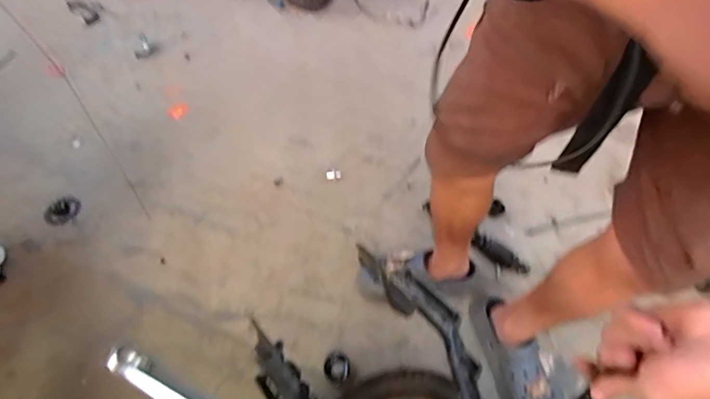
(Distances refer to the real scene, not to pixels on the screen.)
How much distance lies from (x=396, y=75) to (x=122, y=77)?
3.078 feet

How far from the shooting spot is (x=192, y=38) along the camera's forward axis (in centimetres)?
154.3

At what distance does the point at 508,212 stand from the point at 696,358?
78.3 cm

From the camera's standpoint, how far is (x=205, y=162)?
119.2cm

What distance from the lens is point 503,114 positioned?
496 millimetres

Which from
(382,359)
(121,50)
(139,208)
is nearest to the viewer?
(382,359)

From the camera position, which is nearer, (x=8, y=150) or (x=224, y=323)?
(x=224, y=323)

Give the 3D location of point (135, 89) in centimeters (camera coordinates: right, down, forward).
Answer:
(-73.1, -36.8, 138.2)

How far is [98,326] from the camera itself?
0.893 metres

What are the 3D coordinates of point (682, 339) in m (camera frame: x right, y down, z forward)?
(0.243, 0.104, 0.308)

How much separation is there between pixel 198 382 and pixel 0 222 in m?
0.694

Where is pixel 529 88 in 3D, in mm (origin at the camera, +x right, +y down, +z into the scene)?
(194, -123, 461)

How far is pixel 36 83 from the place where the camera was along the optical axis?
1.463 meters

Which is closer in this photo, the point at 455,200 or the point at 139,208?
the point at 455,200

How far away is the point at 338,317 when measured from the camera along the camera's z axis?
894mm

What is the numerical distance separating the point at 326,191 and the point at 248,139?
0.316m

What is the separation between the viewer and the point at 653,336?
32.7 centimetres

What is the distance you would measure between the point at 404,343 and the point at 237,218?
1.672ft

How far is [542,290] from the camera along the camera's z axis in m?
0.714

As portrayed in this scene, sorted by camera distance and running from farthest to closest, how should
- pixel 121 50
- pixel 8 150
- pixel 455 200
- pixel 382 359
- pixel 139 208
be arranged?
pixel 121 50 > pixel 8 150 > pixel 139 208 > pixel 382 359 > pixel 455 200

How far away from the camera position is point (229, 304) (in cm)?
93.5

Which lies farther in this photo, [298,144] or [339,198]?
[298,144]

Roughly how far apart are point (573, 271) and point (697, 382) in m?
0.404
